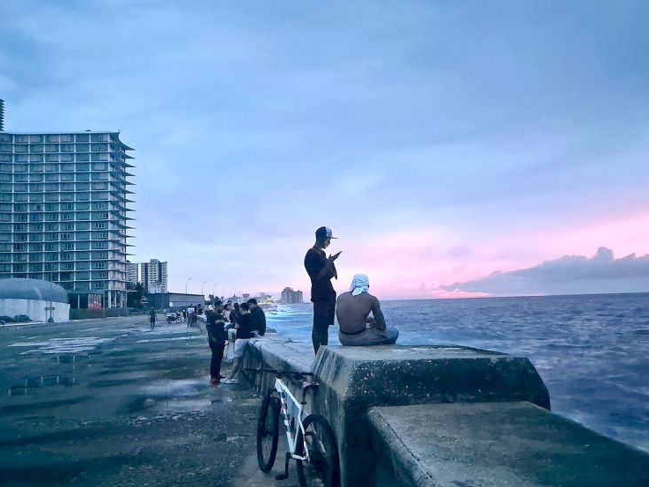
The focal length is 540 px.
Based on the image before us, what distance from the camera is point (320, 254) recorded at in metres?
6.33

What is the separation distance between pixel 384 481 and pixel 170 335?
27957mm

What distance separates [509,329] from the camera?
4640cm

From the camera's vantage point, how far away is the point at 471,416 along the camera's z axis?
3.08 meters

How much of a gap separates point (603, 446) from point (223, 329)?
8146 millimetres

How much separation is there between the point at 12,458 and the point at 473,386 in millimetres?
4730

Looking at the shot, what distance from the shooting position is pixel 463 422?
298cm

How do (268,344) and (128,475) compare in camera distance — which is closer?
(128,475)

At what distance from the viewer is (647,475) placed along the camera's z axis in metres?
2.18

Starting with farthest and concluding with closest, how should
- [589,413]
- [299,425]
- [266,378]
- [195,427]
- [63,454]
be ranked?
[589,413], [266,378], [195,427], [63,454], [299,425]

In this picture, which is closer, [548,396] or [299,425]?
[548,396]

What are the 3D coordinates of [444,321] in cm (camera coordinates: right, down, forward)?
(1418, 937, 6558)

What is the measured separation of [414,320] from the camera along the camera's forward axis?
7087 centimetres

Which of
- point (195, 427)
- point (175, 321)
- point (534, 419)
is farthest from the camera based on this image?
point (175, 321)

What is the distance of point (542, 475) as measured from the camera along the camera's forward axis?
86.9 inches

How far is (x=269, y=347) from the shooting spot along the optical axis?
9.25 meters

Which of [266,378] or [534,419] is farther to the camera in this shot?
[266,378]

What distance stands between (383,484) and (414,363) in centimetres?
74

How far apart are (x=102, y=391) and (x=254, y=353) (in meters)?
2.81

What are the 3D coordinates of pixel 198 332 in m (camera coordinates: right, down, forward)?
(-7.28, 5.15, 31.00)

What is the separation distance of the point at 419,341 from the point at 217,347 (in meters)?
26.1

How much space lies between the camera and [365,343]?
17.5 ft

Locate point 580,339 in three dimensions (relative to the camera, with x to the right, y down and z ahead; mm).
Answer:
(15731, 5933, 34397)
